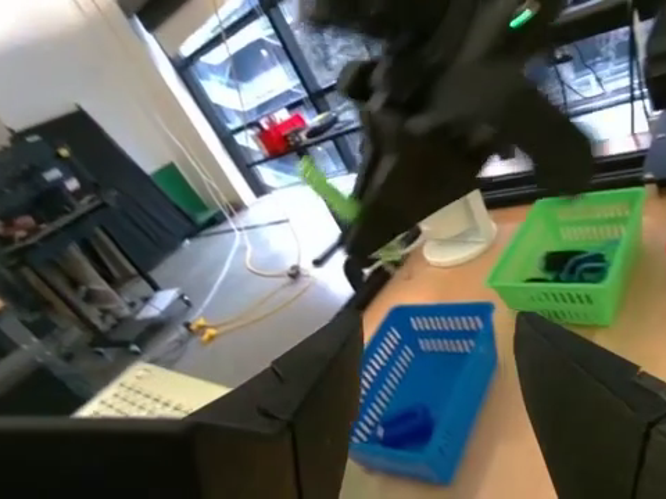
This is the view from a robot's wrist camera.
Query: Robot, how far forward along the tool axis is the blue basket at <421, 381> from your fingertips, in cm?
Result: roughly 25.9 centimeters
